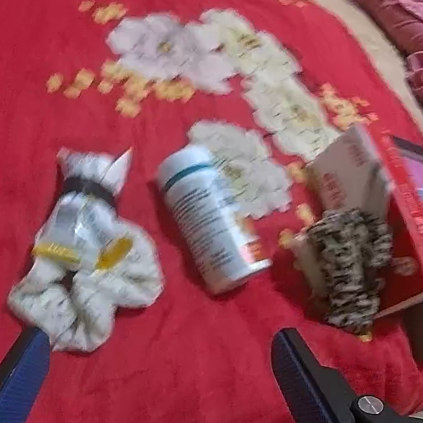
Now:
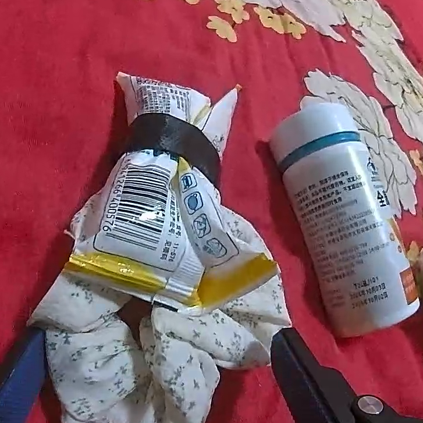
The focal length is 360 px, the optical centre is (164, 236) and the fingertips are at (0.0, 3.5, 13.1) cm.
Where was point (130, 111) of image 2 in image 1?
[63, 175]
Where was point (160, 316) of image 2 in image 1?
[79, 277]
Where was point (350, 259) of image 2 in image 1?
[205, 240]
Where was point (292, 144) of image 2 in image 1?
[166, 177]
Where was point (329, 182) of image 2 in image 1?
[188, 197]
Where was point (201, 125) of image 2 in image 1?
[102, 177]
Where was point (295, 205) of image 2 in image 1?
[173, 214]
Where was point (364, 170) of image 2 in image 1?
[211, 185]
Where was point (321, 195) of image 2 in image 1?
[185, 205]
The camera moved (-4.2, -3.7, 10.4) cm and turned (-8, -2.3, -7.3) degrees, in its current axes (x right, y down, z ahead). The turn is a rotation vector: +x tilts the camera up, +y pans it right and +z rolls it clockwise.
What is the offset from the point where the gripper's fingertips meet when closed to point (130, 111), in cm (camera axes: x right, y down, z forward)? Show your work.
In image 1: (63, 175)
Lens distortion: too large to triangulate
Depth by eye ~ 14.1 cm
Right of the camera ~ -1.4 cm
Down from the camera ~ -5.1 cm
Offset = (right, down, depth) - fingertips = (-1.4, -5.1, 14.1) - (0.0, 3.5, 13.1) = (-1.4, -8.6, 1.0) cm
Between the fingers? no
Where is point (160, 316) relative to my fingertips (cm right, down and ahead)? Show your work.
In image 1: (79, 277)
Lens distortion: small
With the camera's turn undone = (79, 277) rotated by (8, 2.3, 7.3) degrees = (93, 216)
Shift in y = 216 - 316 = -100 px
Pixels from centre = 216 - 236 = -20 px
Depth = (focal length * move down - pixels from centre * move ahead) / shift = (360 * (-3.7) - (-20) * 10.4) / (-100) = (-1332 - (-208)) / (-100) = -1124 / (-100) = 11.2 cm
Right of the camera = (x - centre x) * depth / focal length = (160 - 164) * 11.2 / 360 = -0.1 cm
Down from the camera = (y - centre y) * depth / focal length = (316 - 236) * 11.2 / 360 = 2.5 cm
Offset = (right, down, depth) - fingertips = (-0.1, 2.5, 11.2) - (0.0, 3.5, 13.1) = (-0.1, -1.0, -1.9) cm
Between the fingers? maybe
